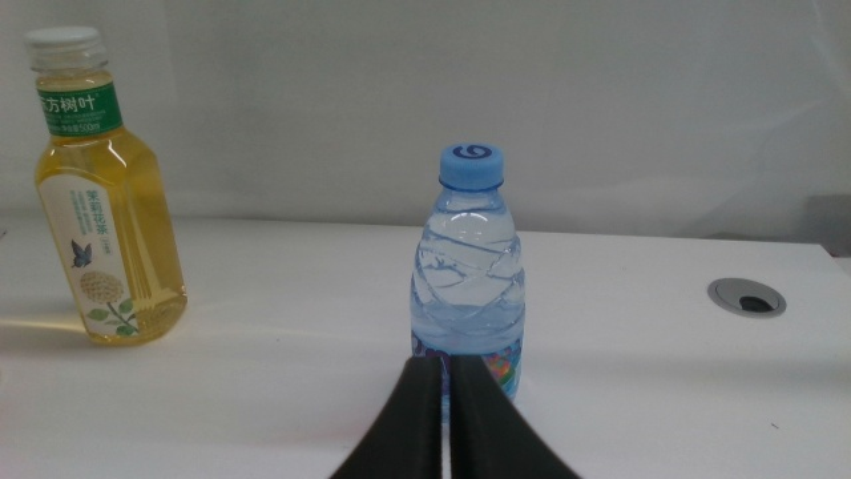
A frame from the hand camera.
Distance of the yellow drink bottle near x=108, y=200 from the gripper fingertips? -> The gap is 0.320 m.
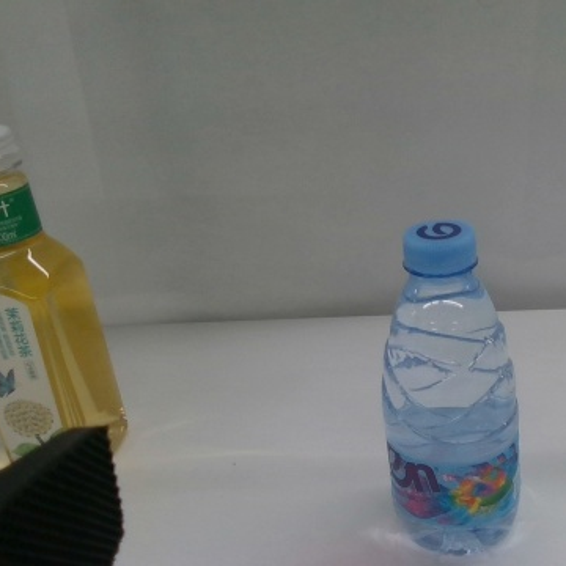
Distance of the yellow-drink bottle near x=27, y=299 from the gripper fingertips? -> The gap is 0.323 m.
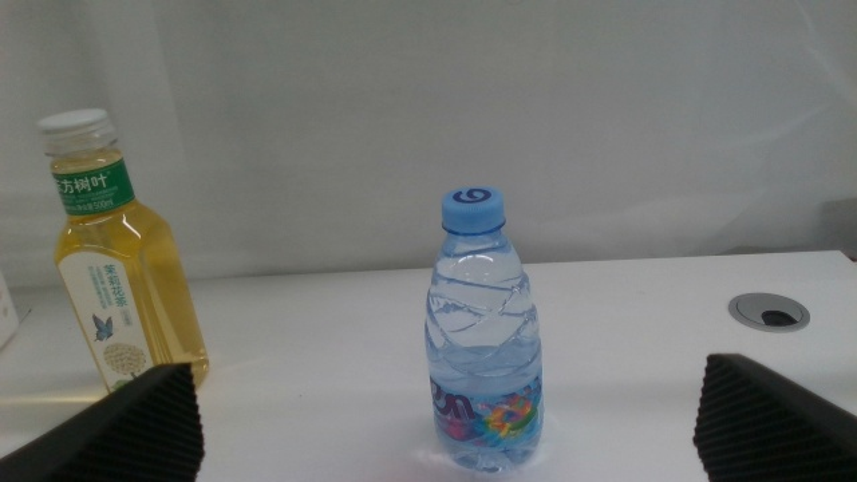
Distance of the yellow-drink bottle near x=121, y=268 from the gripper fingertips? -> The gap is 0.323 m.
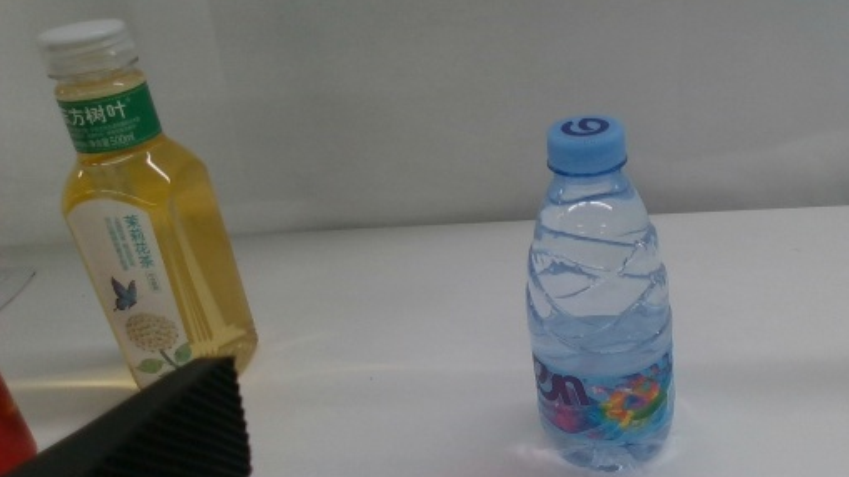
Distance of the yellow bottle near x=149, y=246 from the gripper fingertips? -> The gap is 0.328 m.
